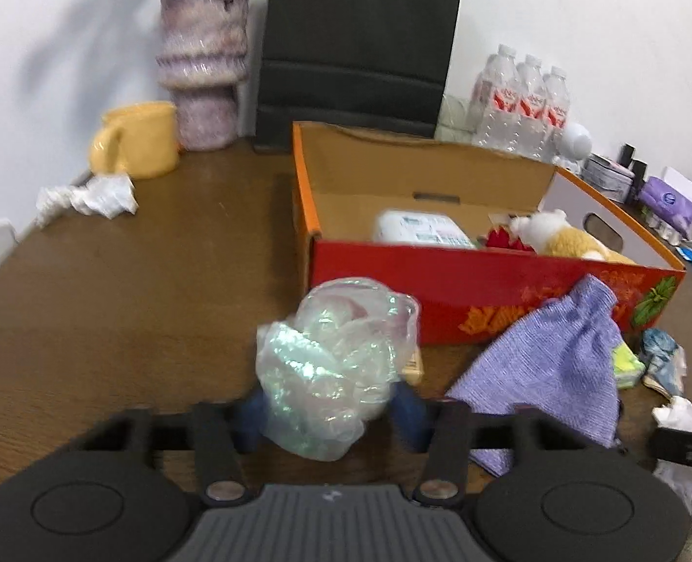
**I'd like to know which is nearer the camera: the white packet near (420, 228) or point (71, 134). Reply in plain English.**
The white packet near (420, 228) is the nearer one.

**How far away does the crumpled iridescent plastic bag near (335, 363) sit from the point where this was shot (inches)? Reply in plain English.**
Roughly 5.0 in from the viewpoint.

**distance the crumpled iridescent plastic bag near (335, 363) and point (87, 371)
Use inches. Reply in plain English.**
roughly 5.6 in

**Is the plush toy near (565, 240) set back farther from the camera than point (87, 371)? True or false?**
True

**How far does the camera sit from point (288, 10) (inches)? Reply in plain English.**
Maybe 14.6 in.

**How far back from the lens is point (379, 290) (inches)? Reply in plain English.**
About 5.5 in from the camera.

